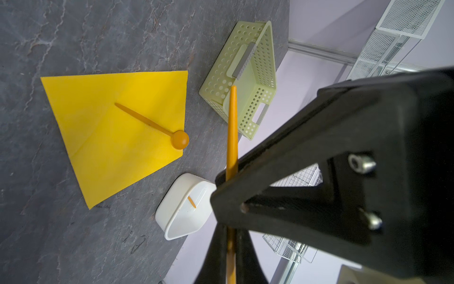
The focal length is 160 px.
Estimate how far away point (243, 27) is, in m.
0.363
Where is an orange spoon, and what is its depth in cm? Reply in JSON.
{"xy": [178, 137], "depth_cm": 35.8}
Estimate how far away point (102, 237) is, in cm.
31.3
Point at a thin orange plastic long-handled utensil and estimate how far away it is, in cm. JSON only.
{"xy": [232, 137], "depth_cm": 9.0}
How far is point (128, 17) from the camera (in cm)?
20.6
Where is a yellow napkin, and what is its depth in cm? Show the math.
Location: (117, 150)
Endpoints: (114, 73), (120, 190)
Size in pixels = sqrt((120 - 114)**2 + (190 - 73)**2) = 117 px
True size ~ 19.8 cm
Depth = focal length * true size / size in pixels = 160 * 19.8 / 117 = 27.1 cm
